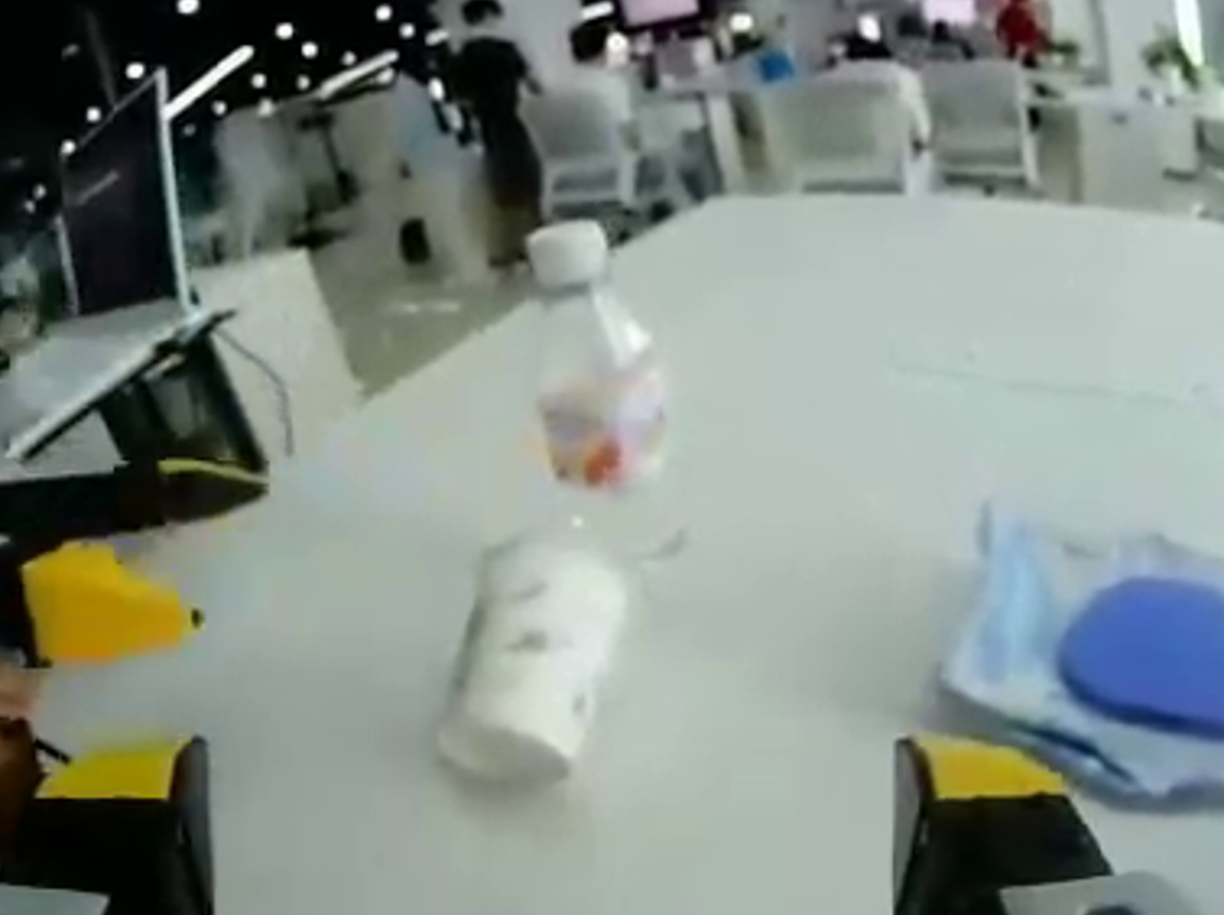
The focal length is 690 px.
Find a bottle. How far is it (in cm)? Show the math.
Location: (599, 378)
Edges: (536, 396), (666, 388)
Size in pixels = sqrt((666 - 536)^2 + (396 - 388)^2) = 130 px
Actual size ≈ 5.7 cm
Distance from the camera = focal length * actual size / size in pixels = 690 * 5.7 / 130 = 30.3 cm
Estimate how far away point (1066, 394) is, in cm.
37.4
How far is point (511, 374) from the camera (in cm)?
63.4
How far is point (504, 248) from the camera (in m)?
3.896
